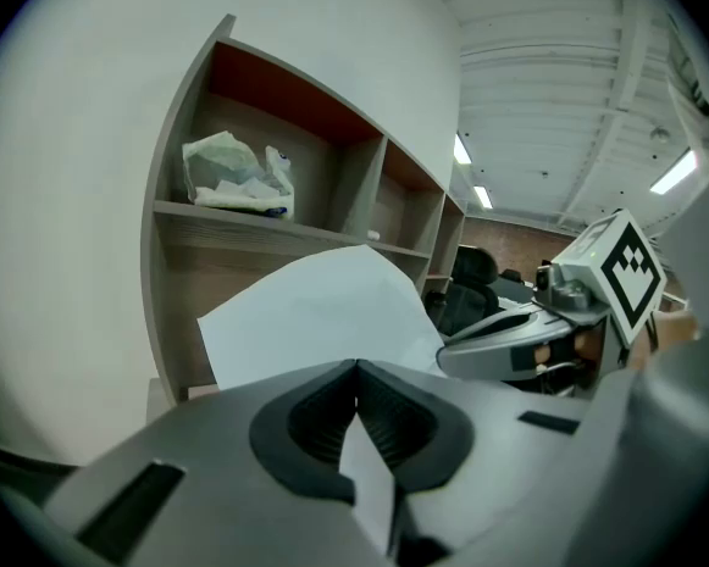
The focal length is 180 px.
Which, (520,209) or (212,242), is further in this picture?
(520,209)

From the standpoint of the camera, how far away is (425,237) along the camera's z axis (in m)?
0.55

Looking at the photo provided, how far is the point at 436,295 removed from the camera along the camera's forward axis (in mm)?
654

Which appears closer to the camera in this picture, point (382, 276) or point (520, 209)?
point (382, 276)

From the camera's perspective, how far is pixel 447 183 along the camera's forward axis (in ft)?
2.48

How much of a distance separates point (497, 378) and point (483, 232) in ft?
18.75

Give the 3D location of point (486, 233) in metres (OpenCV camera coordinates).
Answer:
(3.659, -1.351, 4.337)

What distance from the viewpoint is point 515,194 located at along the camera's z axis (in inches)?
114.18

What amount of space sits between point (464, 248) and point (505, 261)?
4819 mm

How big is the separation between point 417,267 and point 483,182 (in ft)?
13.15

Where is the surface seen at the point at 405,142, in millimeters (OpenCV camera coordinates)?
(168, -460, 491)

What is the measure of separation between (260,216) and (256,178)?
0.158 ft

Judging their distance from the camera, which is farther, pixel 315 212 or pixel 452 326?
pixel 452 326

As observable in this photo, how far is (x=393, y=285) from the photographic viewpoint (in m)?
0.16

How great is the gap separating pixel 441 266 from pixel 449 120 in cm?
72.5

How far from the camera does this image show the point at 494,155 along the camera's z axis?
2.03m

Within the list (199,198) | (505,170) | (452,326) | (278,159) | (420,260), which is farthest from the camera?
(505,170)

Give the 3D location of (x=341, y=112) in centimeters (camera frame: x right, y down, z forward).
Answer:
(-2.3, -27.8, 22.9)

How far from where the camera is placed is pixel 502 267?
412.2 centimetres

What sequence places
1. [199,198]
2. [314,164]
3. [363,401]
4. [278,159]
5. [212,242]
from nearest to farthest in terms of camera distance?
[363,401], [199,198], [278,159], [212,242], [314,164]

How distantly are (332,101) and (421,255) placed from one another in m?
0.42

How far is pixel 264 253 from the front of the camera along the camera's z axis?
1.098ft

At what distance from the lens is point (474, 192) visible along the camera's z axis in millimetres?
3504
